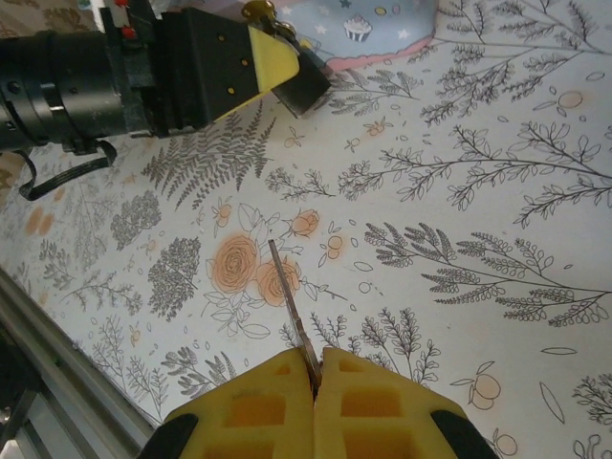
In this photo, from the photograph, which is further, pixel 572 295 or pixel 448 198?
pixel 448 198

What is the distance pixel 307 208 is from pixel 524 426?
150mm

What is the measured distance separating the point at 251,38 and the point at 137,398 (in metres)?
0.240

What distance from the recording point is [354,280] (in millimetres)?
196

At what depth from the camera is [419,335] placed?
0.553ft

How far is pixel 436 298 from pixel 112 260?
0.282m

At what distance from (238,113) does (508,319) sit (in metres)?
0.245

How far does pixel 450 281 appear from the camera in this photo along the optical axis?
0.169 metres

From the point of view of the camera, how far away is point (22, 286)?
16.21 inches

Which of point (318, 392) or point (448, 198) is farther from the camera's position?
point (448, 198)

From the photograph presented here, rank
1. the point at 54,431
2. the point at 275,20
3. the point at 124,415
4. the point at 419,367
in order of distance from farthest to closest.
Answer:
the point at 54,431 → the point at 124,415 → the point at 275,20 → the point at 419,367

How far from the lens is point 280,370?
0.081 metres

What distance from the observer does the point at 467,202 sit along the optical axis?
17.8 cm

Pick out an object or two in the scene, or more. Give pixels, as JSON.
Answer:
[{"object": "key", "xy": [286, 295]}]

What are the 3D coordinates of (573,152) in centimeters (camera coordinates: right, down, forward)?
(11.5, -3.3, 16.1)

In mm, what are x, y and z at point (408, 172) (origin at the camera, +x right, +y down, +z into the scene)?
(54, -30, 201)

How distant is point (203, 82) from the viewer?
0.626ft

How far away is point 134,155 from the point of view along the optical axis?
0.375 m
